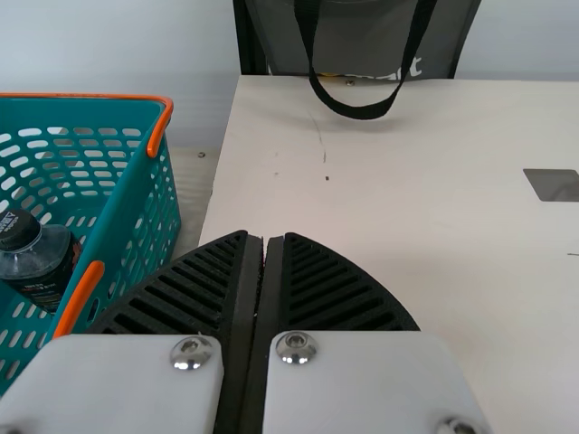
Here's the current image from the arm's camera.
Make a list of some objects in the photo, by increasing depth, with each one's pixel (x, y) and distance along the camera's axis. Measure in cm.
- clear plastic bottle: [37, 260], 34.0 cm
- gray tote bag: [400, 41], 41.4 cm
- teal plastic basket: [99, 167], 50.8 cm

